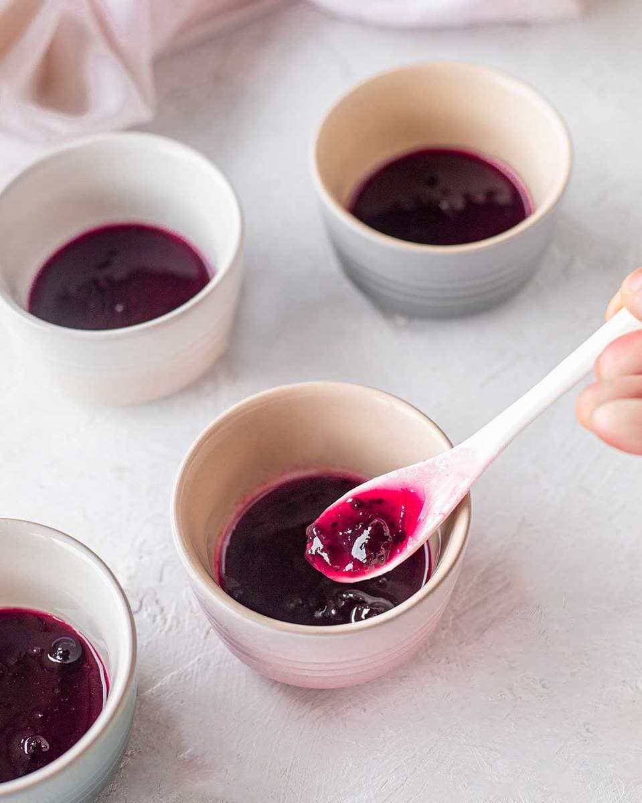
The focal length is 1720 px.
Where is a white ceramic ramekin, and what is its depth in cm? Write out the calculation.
Location: (285, 452)
Edge pixels: (288, 387), (336, 686)
Size in pixels = √((336 − 288)² + (686 − 387)²) = 303 px
Actual size ≈ 9.0 cm
Depth = focal length × actual size / size in pixels = 1720 × 9.0 / 303 = 51.1 cm
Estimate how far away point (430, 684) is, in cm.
51.9
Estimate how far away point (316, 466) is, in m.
0.545
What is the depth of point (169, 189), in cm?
60.3
